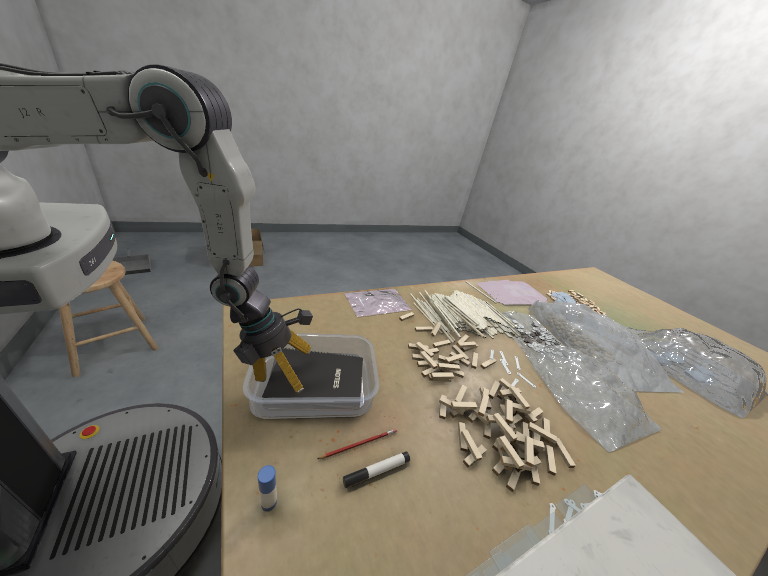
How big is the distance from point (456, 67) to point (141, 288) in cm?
362.9

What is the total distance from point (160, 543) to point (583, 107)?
12.993 feet

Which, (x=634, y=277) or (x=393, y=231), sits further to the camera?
(x=393, y=231)

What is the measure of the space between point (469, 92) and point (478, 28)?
0.55m

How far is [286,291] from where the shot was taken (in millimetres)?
2229

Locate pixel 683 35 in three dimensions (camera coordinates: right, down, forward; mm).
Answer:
(2198, -1853, 2051)

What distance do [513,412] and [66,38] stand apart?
3.39 meters

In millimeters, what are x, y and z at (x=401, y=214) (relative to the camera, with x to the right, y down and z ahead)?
(235, -987, 3753)

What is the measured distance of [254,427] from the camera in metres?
0.57

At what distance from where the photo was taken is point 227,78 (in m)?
2.33

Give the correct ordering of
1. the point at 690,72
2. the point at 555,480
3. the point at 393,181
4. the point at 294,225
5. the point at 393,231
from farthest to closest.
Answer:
the point at 393,231 → the point at 393,181 → the point at 294,225 → the point at 690,72 → the point at 555,480

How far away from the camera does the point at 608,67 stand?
2.47 metres

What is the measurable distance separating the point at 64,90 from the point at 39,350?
72.57 inches

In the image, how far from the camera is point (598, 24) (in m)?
2.50

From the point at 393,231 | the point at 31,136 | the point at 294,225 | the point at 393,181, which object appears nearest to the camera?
the point at 31,136

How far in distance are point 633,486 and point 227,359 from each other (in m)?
0.77

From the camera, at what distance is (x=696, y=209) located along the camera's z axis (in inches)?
81.48

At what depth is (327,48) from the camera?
2.50 meters

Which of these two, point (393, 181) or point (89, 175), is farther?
point (393, 181)

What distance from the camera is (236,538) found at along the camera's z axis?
426mm

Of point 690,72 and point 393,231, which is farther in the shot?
point 393,231

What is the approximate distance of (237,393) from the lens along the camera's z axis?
2.060ft

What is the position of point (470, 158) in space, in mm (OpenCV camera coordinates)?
(1158, -1733, 3740)
